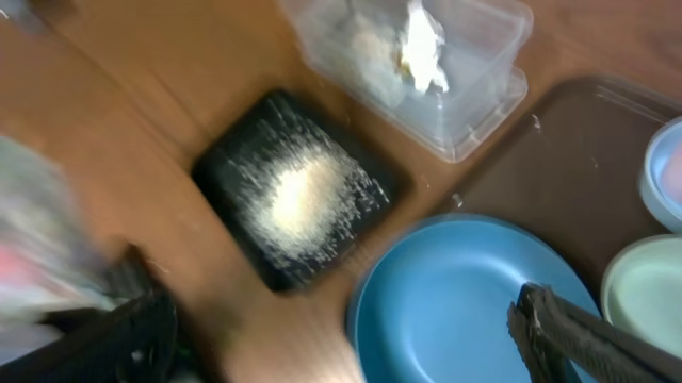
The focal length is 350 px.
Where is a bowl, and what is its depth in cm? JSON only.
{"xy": [664, 207], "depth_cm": 28.6}
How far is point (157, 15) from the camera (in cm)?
68.8
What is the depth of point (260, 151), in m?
0.50
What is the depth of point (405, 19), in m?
0.47
